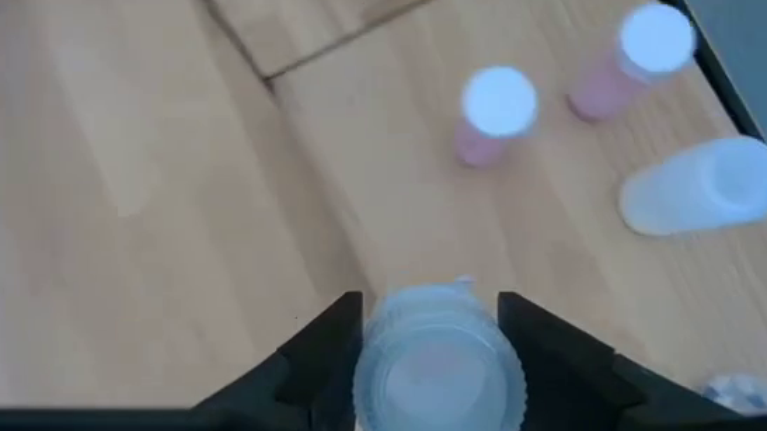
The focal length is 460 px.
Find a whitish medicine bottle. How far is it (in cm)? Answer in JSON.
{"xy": [438, 382], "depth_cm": 8.5}
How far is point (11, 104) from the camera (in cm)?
29.4
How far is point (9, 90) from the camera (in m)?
0.295
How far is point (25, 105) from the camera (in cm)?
29.3
